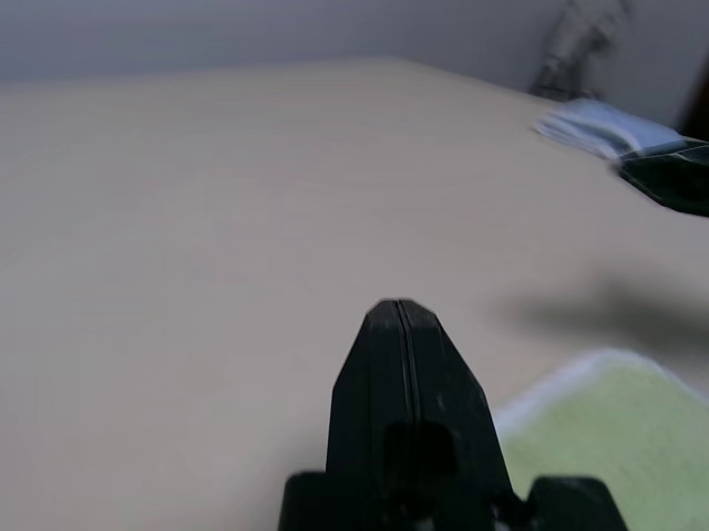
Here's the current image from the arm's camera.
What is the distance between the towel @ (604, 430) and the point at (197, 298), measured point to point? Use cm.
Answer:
22.6 cm
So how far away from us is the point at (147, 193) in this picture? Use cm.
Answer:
36.4 cm
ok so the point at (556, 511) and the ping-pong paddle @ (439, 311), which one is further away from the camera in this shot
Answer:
I can't see the ping-pong paddle here.
